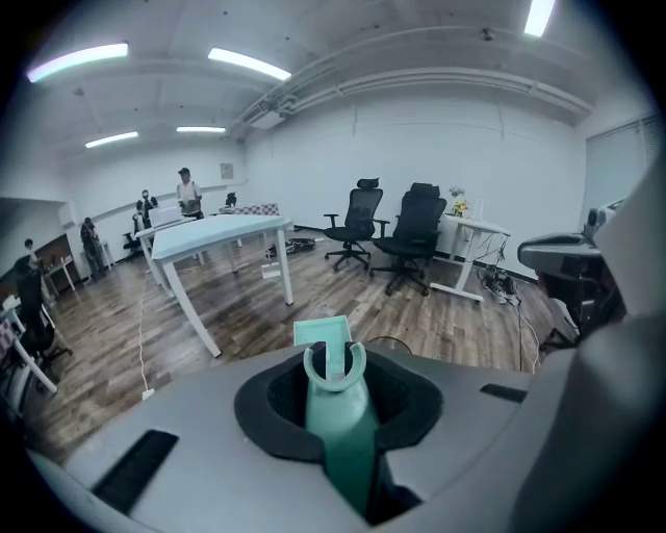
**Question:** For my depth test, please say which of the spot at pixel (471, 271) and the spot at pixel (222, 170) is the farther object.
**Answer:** The spot at pixel (222, 170) is further away.

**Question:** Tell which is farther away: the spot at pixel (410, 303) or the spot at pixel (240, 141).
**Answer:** The spot at pixel (240, 141) is further.

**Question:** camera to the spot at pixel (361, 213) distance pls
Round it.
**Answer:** 2.1 meters or so.

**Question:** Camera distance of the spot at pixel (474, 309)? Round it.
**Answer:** The camera is 1.2 meters from the spot at pixel (474, 309).

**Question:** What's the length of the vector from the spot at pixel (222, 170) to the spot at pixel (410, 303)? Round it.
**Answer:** The distance is about 6.1 meters.

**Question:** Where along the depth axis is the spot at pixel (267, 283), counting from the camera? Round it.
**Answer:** Approximately 1.7 meters.

